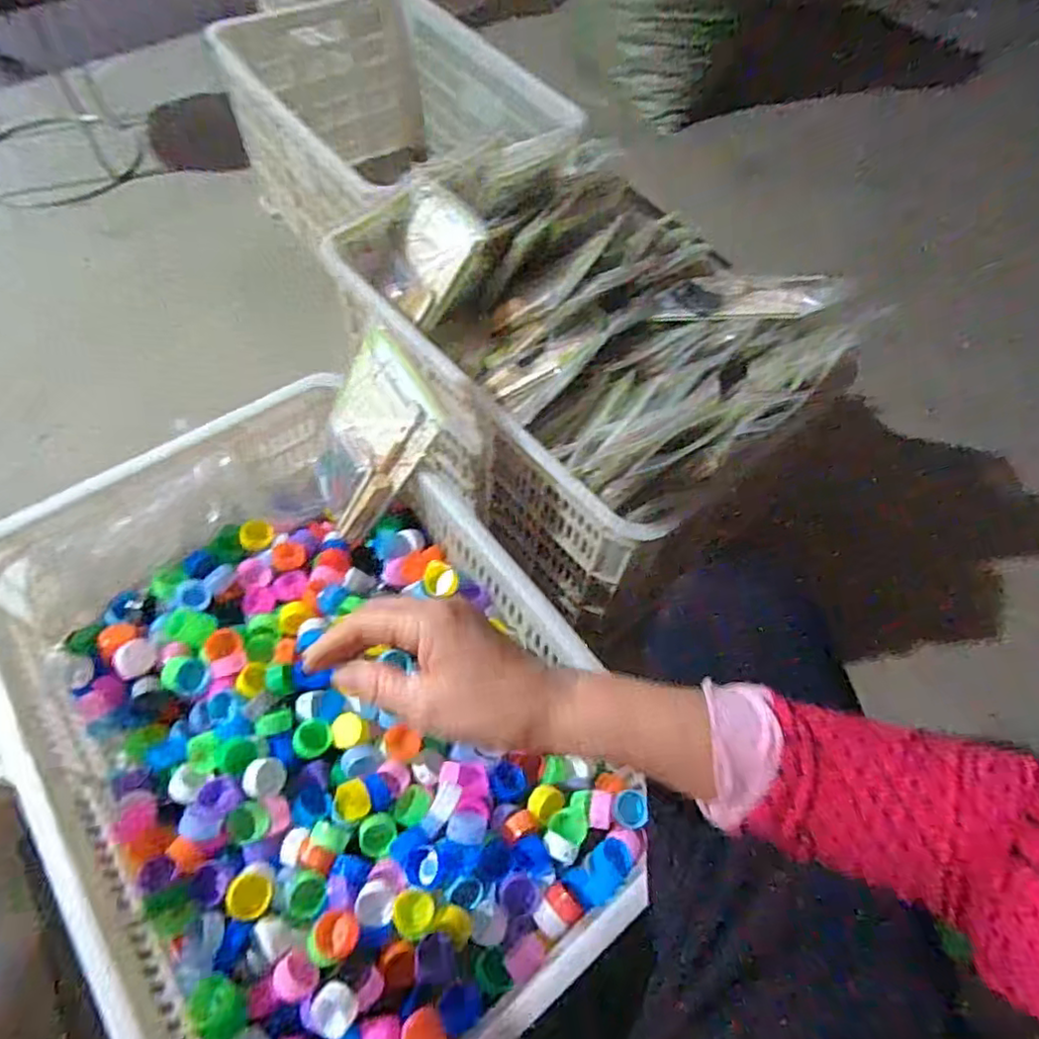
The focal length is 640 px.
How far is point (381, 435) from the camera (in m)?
0.679
